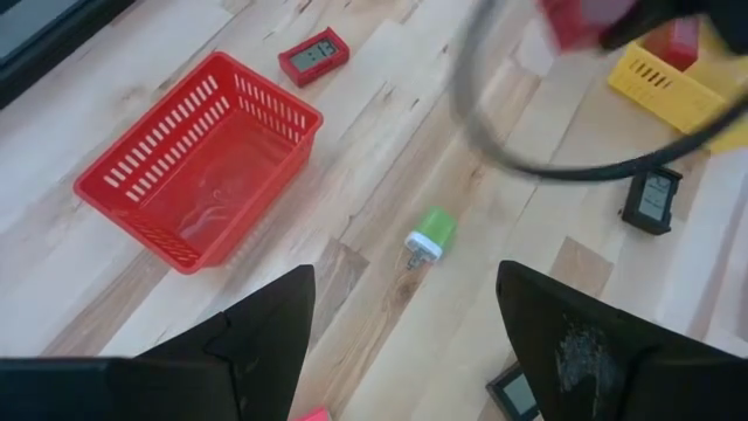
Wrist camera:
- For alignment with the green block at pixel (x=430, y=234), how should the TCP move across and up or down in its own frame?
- 1.2 inches to the right / 2.4 inches down
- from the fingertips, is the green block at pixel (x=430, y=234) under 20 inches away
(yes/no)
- Yes
